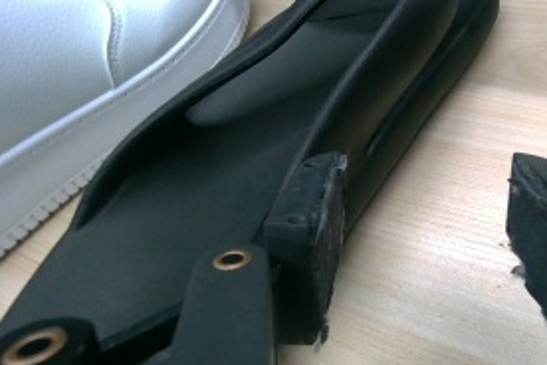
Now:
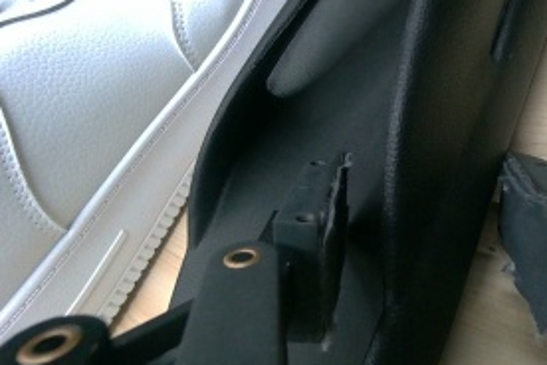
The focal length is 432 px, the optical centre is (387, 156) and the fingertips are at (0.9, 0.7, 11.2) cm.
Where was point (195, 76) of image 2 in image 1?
[112, 92]
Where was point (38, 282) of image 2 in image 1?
out of view
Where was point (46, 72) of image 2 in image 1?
out of view
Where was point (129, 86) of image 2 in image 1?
[46, 84]
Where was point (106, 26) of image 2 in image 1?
[39, 24]
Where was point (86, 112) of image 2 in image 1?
out of view
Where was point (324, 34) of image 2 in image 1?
[247, 88]
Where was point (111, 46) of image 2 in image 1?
[40, 43]
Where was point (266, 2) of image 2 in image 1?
[197, 49]
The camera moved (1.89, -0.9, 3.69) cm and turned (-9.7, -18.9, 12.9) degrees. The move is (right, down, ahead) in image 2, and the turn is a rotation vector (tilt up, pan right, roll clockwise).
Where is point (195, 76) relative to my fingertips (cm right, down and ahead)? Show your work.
Same point in image 1: (112, 92)
Lens distortion: small
Corrected for the turn = (112, 92) rotated by (9.7, 18.9, -12.9) degrees = (264, 71)
Parallax in x = 264 − 195 = 69 px
Pixels from centre = 264 − 387 = -123 px
Depth = (focal length × move right − pixels from centre × move ahead) / parallax = (432 × 1.89 − (-123) × 3.69) / 69 = (816.48 − (-453.87)) / 69 = 1270.35 / 69 = 18.4 cm
Right of the camera = (x − centre x) × depth / focal length = (195 − 387) × 18.4 / 432 = -8.2 cm
Down from the camera = (y − centre y) × depth / focal length = (76 − 156) × 18.4 / 432 = -3.4 cm
From the fingertips = (right, down, depth) − fingertips = (-8.2, -3.4, 18.4) − (0.9, 0.7, 11.2) = (-9.1, -4.1, 7.2) cm
Would closing now pinch that exact spot? no
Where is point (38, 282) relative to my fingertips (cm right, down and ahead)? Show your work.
Same point in image 1: out of view, so can't triangulate
Depth ≈ 16.0 cm
Right of the camera ≈ -13.1 cm
Down from the camera ≈ 4.7 cm
From the fingertips = (right, down, depth) − fingertips = (-13.1, 4.7, 16.0) − (0.9, 0.7, 11.2) = (-14.0, 4.0, 4.8) cm
Would closing now pinch that exact spot? no
